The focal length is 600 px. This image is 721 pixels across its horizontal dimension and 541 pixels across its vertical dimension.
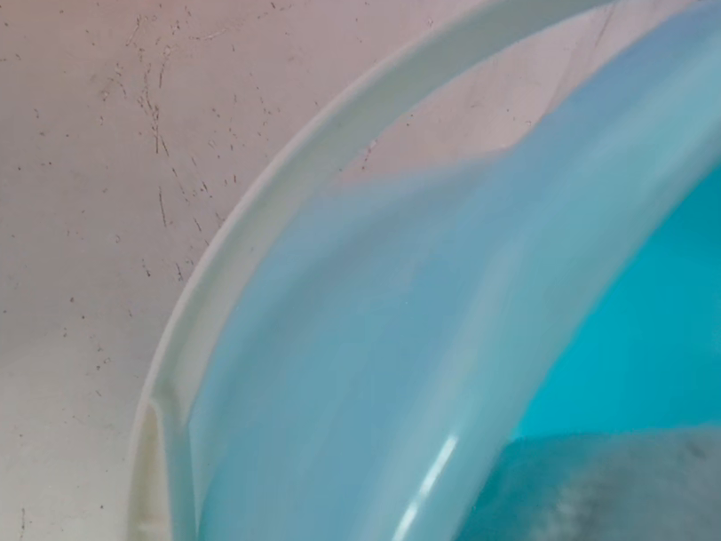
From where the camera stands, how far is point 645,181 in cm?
6.3

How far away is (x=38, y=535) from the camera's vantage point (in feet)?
0.789

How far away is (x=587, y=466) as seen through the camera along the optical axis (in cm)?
8.3

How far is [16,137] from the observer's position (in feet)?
0.943

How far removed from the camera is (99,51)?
1.047ft

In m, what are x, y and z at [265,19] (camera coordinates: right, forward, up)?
(-0.058, 0.372, 0.136)

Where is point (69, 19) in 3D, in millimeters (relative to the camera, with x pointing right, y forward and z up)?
(-153, 317, 120)

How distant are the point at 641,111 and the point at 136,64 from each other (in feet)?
1.030

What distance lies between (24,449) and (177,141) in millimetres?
166

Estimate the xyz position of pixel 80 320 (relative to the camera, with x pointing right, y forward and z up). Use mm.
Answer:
(-135, 275, -23)

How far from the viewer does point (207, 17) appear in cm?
35.5

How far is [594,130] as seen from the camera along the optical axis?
6.5 cm

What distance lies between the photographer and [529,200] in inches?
2.51

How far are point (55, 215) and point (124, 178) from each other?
1.54 inches

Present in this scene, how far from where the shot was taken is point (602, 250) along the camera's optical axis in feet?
0.206
